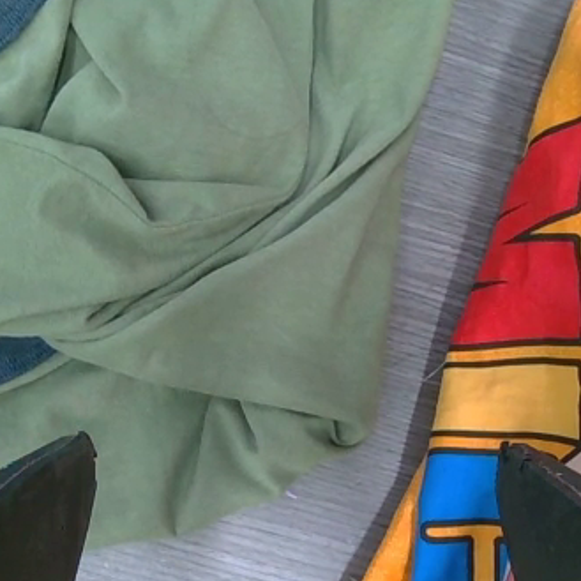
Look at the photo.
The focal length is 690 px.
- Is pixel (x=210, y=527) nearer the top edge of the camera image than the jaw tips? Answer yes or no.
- no
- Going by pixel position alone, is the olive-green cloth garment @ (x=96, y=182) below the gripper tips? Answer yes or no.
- no
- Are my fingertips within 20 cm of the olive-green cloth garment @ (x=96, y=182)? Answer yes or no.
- yes
